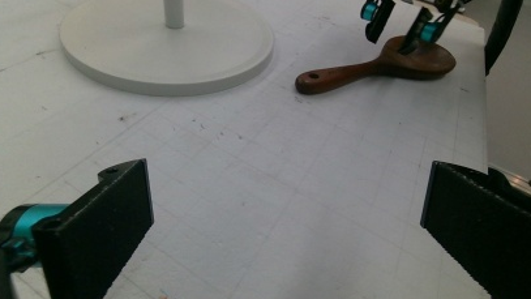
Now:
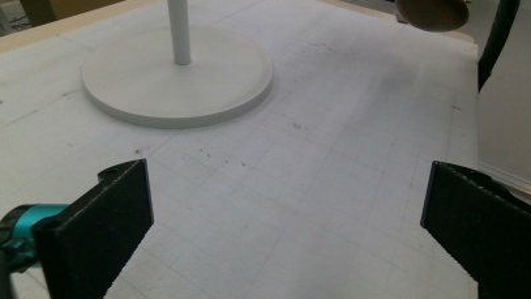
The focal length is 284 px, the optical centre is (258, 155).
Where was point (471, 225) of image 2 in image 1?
on the gripper
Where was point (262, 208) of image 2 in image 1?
[261, 185]
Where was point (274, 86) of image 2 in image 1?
[274, 58]
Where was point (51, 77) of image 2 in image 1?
[24, 34]
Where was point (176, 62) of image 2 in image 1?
[168, 25]
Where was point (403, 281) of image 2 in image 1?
[413, 267]
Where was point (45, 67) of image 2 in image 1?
[16, 22]
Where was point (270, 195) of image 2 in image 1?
[270, 171]
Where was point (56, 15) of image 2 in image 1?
out of view
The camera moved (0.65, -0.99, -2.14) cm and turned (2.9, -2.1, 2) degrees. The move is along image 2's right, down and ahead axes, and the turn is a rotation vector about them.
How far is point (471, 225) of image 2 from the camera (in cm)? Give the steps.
Match in image 1: it moves with the camera, so can't triangulate
Depth by eye ~ 6.4 cm
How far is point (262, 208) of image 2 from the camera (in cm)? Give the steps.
Match in image 1: (261, 185)
Lens distortion: small
Without the rotation = (261, 185) rotated by (-2.9, 2.1, -2) degrees = (273, 199)
Disparity in x = 273 - 262 = 11 px
Pixels from centre = 273 - 258 = 15 px
Depth = (focal length * move right - pixels from centre * move ahead) / disparity = (284 * 0.65 - 15 * (-2.14)) / 11 = (184.6 - (-32.1)) / 11 = 216.7 / 11 = 19.7 cm
